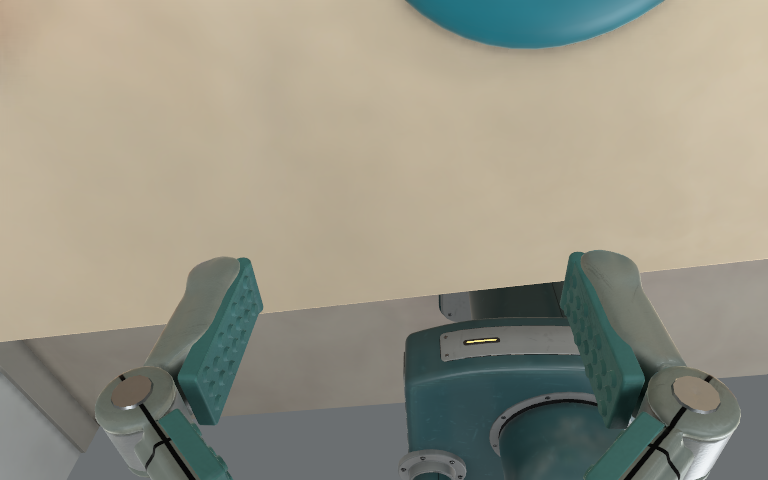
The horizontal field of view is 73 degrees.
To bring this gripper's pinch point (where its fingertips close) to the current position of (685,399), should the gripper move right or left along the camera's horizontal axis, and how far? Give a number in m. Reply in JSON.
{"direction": "right", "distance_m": 0.041}

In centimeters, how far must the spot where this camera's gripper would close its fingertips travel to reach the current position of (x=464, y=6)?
24.2

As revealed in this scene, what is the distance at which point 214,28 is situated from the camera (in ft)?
1.11

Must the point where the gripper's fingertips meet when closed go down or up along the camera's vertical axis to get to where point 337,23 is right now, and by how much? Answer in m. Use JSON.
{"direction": "up", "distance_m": 0.148}

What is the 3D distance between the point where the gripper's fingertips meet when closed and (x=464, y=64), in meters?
0.26

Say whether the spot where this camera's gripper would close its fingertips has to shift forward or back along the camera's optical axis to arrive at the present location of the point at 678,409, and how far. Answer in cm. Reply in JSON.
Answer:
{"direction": "back", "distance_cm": 4.1}

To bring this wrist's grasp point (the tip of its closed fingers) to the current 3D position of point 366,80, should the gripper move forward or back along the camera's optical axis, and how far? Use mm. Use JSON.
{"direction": "forward", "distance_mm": 237}

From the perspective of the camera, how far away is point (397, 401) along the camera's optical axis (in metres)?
1.99

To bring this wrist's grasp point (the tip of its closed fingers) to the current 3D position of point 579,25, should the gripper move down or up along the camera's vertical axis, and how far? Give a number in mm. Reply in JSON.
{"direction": "up", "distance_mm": 138}

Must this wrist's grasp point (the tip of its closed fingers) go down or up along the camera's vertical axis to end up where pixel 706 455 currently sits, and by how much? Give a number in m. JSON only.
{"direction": "down", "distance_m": 0.024}

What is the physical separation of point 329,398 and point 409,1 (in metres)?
1.85

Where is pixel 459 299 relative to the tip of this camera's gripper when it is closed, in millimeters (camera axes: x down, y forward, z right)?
(108, 895, 142)

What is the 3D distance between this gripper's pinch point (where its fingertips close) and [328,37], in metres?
0.27

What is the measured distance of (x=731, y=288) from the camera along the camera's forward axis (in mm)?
1566

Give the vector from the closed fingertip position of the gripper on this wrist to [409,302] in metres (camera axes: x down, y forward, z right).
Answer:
(0.192, 1.543, 0.076)

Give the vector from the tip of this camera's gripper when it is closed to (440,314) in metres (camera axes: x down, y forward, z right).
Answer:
(0.234, 1.570, 0.179)

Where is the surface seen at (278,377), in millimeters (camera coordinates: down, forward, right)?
(512, 1930, -393)

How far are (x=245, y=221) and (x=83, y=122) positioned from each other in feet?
0.45

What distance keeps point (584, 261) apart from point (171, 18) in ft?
1.07

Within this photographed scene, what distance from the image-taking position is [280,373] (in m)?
1.92
